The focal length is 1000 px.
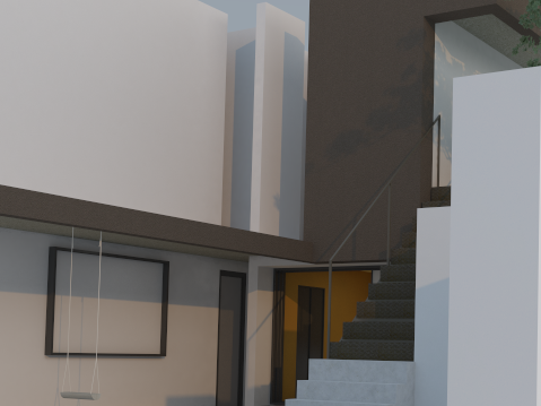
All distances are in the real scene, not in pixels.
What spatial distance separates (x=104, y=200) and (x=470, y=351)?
8640 mm

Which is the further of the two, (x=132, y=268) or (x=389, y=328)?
(x=132, y=268)

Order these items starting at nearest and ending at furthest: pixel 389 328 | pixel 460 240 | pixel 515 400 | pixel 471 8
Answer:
pixel 515 400
pixel 460 240
pixel 389 328
pixel 471 8

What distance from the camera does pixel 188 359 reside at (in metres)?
14.0

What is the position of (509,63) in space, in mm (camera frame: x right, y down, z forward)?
(3538, -2058, 14699)

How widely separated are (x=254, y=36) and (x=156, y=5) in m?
2.15

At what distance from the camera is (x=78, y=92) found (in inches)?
502

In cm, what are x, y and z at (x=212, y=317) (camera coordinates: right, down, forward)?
(-83, 164, 1444)

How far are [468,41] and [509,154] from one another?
8992mm

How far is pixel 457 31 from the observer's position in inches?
525

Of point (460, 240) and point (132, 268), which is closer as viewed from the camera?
point (460, 240)

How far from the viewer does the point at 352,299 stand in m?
15.9

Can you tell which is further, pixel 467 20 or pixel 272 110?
pixel 272 110

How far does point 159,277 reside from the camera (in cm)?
1361

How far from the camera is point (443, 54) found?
13.0 m

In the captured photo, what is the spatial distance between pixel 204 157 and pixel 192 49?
4.99 feet

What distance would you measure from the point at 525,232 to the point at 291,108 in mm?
10255

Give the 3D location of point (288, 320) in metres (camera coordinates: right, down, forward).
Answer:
(0.26, 1.71, 14.51)

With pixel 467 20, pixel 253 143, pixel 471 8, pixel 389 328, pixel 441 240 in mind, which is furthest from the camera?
pixel 253 143

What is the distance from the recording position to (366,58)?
42.7 feet

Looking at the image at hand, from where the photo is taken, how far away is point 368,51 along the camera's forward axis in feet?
42.7

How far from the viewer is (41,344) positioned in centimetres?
1197

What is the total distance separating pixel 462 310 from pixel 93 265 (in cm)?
835
